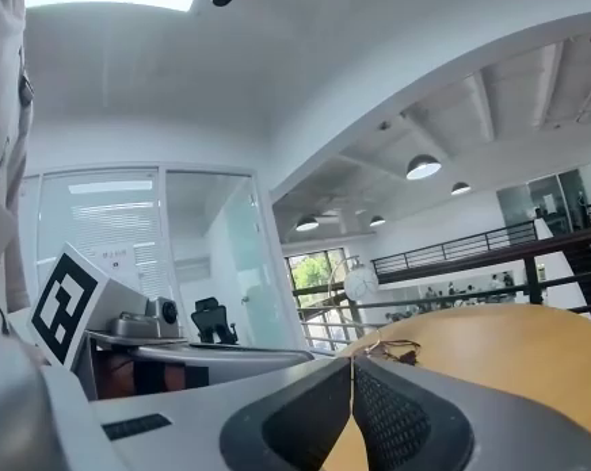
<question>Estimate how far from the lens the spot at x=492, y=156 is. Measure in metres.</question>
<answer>The z-distance from the camera to the spot at x=492, y=156 is 3.76m.</answer>
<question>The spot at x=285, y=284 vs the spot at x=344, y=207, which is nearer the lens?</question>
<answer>The nearer to the camera, of the spot at x=285, y=284 and the spot at x=344, y=207, is the spot at x=285, y=284.</answer>
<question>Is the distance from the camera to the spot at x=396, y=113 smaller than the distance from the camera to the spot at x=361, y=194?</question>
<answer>Yes.</answer>
